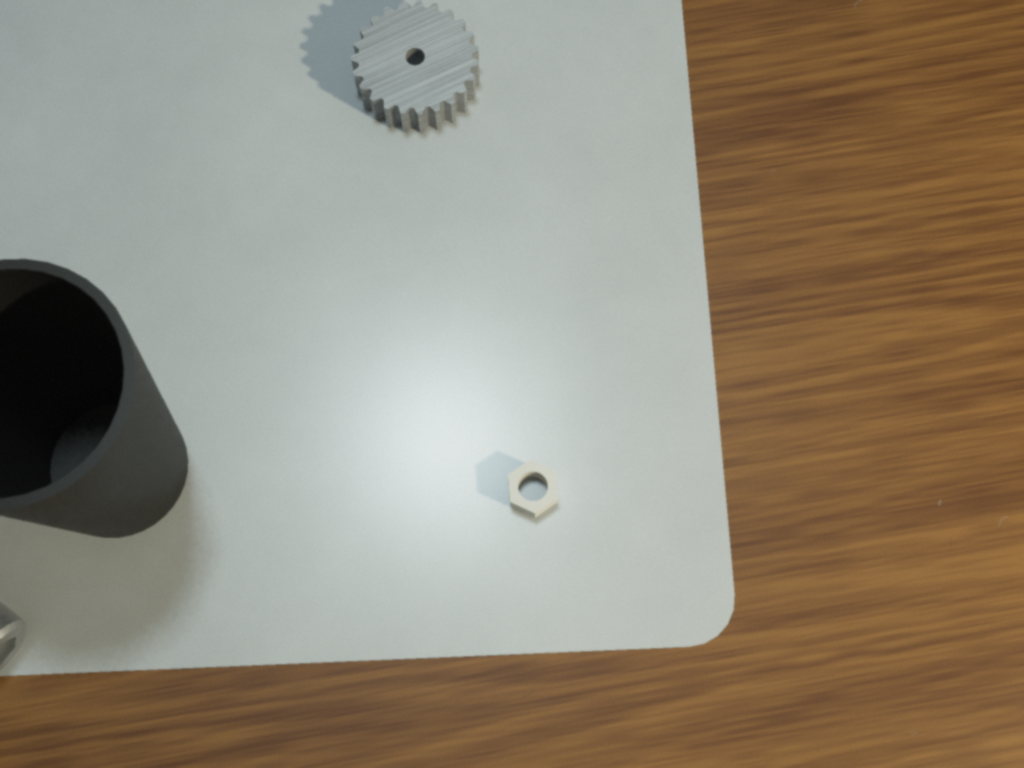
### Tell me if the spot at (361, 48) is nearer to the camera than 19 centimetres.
Nope

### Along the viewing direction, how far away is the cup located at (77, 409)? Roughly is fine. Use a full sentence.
The depth at the cup located at (77, 409) is 44 centimetres.

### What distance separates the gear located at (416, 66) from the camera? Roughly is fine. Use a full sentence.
The range from the camera to the gear located at (416, 66) is 48 centimetres.

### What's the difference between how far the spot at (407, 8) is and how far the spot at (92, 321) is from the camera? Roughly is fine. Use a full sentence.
Behind the spot at (92, 321), at a greater camera distance, sits the spot at (407, 8), by 10 centimetres.

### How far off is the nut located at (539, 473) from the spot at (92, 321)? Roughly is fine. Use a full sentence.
The estimated distance from the nut located at (539, 473) to the spot at (92, 321) is 15 centimetres.

